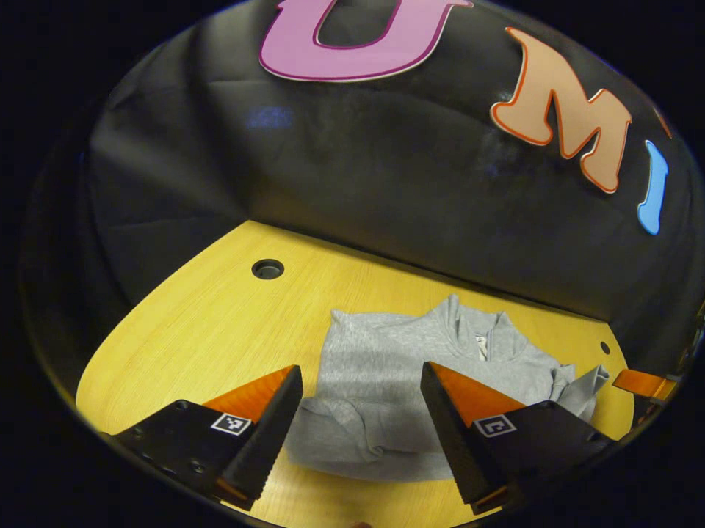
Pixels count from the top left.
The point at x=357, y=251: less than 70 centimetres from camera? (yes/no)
yes
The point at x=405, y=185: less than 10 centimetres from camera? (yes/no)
no
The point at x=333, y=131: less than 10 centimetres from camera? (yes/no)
no
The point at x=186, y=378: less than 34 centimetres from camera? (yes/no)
yes
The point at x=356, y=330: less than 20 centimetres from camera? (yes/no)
no
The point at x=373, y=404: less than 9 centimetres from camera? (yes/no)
no
